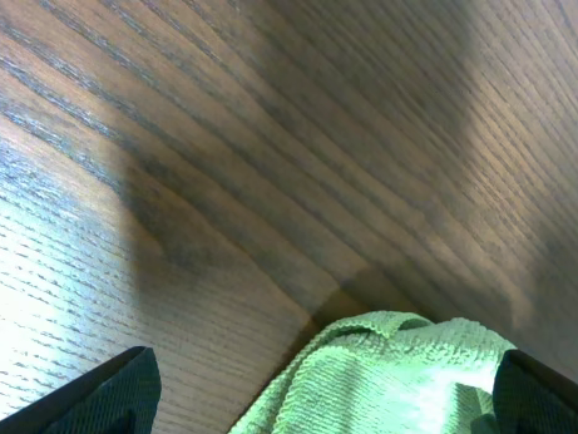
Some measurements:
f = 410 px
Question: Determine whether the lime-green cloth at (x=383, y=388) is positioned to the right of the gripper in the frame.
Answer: Yes

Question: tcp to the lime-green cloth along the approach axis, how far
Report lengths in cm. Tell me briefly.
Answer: Something like 5.8 cm.

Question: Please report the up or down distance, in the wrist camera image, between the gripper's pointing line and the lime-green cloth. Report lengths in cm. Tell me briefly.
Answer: The lime-green cloth is 6.9 cm down.

